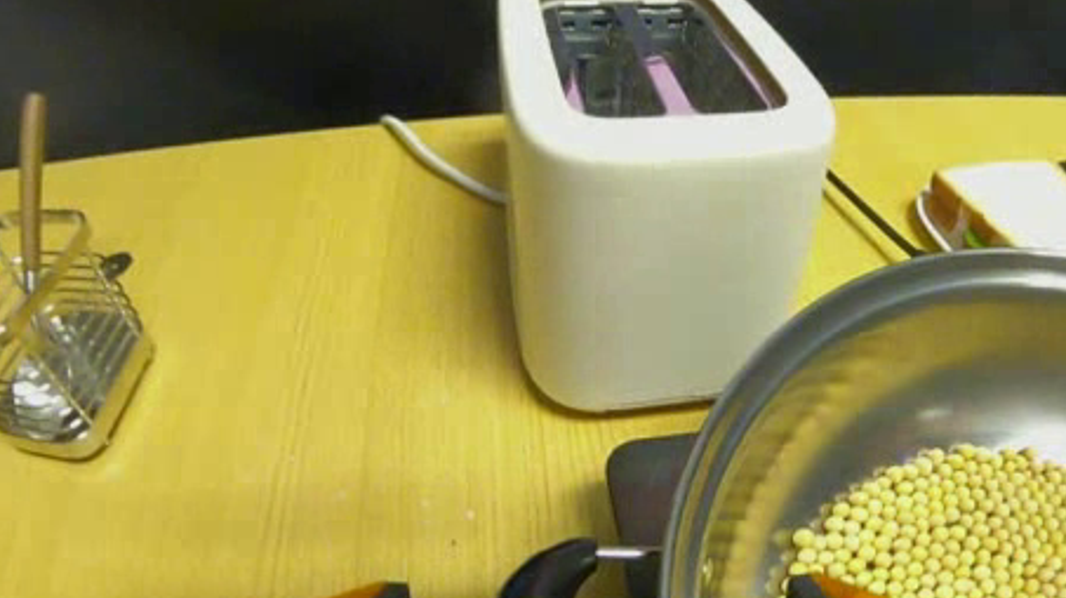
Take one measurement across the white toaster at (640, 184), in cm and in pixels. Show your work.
Real size ≈ 11.5 cm
Edge pixels: (506, 190), (821, 176)
Size in the image = √((821 − 506)² + (190 − 176)²) = 315 px
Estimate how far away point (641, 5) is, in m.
0.366
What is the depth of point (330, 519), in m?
0.302
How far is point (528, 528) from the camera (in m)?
0.304
